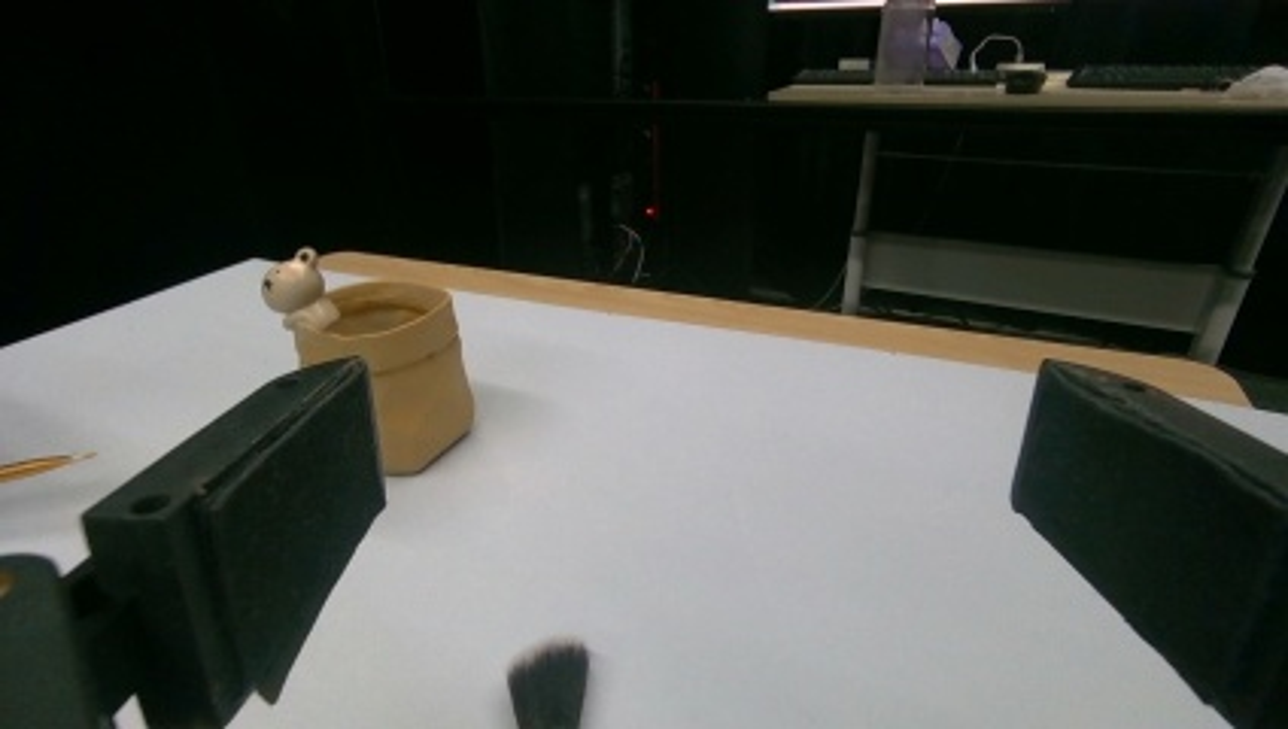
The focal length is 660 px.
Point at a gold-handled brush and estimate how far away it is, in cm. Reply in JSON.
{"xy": [37, 463], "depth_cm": 32.2}
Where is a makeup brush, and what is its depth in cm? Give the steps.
Location: (551, 669)
Endpoints: (508, 684), (584, 684)
Size in pixels = 584 − 508 = 76 px
True size ≈ 2.5 cm
Depth = focal length × true size / size in pixels = 660 × 2.5 / 76 = 21.7 cm
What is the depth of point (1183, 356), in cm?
141.2
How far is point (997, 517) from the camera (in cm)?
27.7
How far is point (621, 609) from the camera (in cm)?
24.5
